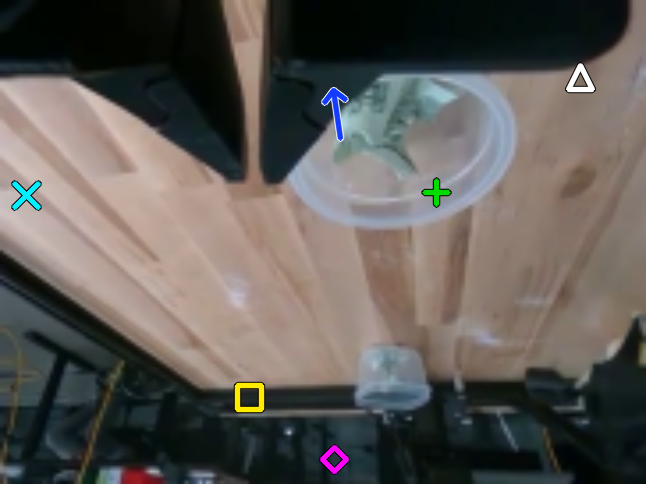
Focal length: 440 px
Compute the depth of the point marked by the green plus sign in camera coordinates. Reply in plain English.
I'd say 245 millimetres.
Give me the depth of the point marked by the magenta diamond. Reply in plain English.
I'd estimate 3173 millimetres.
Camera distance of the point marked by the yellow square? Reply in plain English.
I'd estimate 728 millimetres.
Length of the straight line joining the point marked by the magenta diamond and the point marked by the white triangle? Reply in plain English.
I get 3373 millimetres.
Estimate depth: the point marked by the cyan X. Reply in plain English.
317 millimetres or so.
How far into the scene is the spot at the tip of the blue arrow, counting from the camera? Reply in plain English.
It's 63 millimetres away.
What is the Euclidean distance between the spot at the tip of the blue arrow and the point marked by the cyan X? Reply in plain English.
342 millimetres or so.
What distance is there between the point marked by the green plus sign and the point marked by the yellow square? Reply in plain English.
It comes to 593 millimetres.
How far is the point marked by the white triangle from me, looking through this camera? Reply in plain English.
Approximately 238 millimetres.
